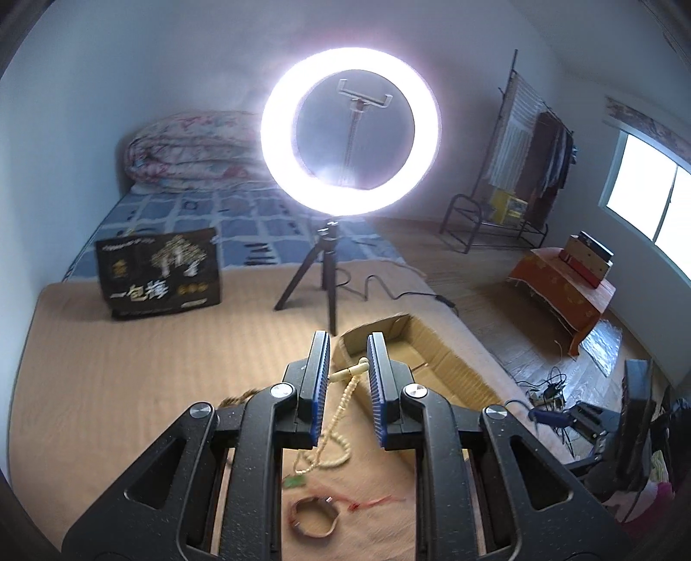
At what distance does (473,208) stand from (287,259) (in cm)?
187.7

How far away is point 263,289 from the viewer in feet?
1.768

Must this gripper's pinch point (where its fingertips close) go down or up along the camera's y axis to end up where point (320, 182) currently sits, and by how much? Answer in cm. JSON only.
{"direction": "up", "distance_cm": 16.7}

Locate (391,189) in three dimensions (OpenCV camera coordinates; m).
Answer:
(0.071, -0.132, 0.405)

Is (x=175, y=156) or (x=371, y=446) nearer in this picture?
(x=371, y=446)

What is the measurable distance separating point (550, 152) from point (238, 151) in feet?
7.425

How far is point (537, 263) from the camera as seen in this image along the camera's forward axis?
1388mm

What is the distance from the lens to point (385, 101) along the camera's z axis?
303 millimetres

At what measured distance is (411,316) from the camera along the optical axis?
0.479m

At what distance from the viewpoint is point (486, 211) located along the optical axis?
190.4 cm

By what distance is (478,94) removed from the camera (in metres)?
1.607

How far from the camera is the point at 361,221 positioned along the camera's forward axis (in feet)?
3.344

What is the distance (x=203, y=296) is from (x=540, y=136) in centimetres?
250.8

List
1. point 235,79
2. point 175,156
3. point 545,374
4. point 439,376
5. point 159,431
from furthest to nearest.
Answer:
point 235,79 > point 545,374 > point 175,156 > point 439,376 > point 159,431

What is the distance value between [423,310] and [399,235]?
1277 mm

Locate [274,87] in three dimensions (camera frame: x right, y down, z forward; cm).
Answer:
(-9.2, -23.7, 27.0)

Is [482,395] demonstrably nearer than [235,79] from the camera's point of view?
Yes

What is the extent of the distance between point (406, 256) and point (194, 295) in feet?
4.385

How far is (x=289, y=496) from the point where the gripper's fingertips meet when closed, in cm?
26.0

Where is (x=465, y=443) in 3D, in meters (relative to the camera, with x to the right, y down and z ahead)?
(0.036, 0.052, 0.063)

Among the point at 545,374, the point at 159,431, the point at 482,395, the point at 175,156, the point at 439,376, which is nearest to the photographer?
the point at 159,431

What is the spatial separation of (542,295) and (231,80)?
2.183 m

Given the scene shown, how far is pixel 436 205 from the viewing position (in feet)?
7.144

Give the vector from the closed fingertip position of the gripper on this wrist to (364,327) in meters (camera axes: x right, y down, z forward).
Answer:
(0.029, 0.054, 0.295)

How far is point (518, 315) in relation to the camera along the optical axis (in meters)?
1.307

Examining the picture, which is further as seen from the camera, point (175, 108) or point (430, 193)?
point (430, 193)

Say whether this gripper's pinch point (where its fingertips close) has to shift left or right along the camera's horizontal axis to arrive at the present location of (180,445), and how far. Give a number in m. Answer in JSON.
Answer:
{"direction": "left", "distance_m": 0.045}
